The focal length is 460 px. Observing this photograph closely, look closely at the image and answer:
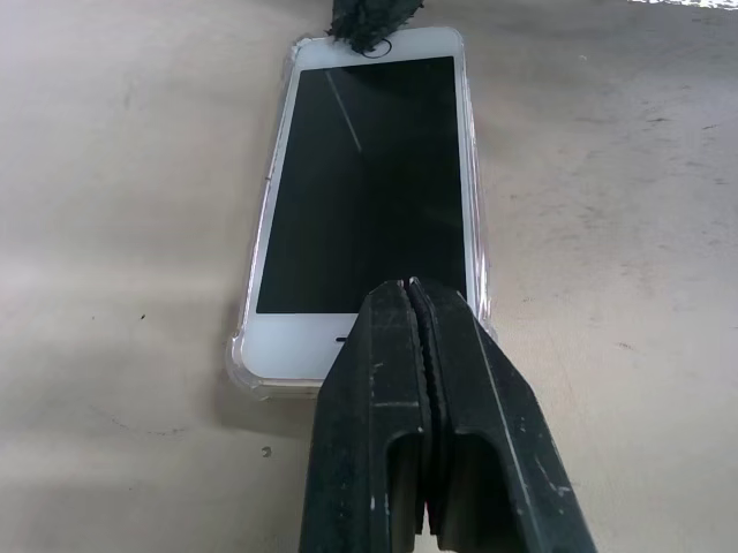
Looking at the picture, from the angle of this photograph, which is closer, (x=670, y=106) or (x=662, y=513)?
(x=662, y=513)

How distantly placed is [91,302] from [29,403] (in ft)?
0.094

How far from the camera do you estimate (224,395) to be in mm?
108

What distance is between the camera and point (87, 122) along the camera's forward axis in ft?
0.513

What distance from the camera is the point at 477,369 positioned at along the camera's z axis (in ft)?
0.209

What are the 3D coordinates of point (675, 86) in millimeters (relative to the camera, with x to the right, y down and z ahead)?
(96, -60, 141)

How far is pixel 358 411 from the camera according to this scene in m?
0.061

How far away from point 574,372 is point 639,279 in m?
0.032

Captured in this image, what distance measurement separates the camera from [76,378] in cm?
11.4

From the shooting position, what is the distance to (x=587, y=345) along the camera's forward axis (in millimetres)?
108

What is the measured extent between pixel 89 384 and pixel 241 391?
1.62 inches

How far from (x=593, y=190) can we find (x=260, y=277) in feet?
0.311

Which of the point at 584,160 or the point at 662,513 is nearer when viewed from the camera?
the point at 662,513

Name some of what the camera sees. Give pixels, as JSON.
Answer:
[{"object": "clear plastic phone case", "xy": [475, 266]}]

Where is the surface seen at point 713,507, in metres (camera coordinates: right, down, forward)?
(0.069, 0.046, 0.090)

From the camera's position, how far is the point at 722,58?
0.477 ft

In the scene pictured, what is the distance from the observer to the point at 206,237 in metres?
0.129

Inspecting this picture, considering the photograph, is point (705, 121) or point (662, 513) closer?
point (662, 513)
